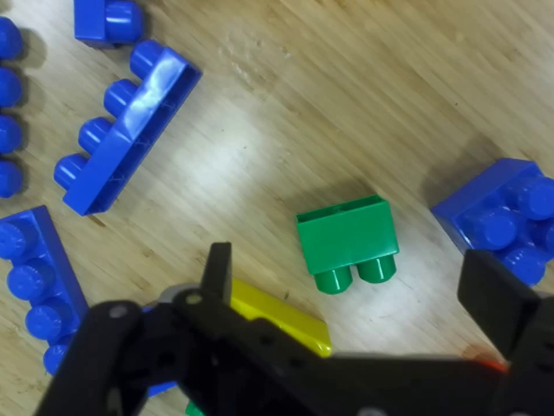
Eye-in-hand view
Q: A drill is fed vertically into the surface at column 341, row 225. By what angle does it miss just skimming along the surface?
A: approximately 79 deg
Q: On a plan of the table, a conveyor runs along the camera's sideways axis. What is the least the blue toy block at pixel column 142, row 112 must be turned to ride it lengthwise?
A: approximately 52 deg
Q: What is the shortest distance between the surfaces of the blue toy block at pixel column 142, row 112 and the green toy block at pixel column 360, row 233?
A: approximately 113 millimeters
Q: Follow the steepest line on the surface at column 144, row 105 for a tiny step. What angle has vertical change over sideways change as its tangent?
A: approximately 3 deg
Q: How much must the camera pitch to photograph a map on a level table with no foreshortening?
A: approximately 12 deg
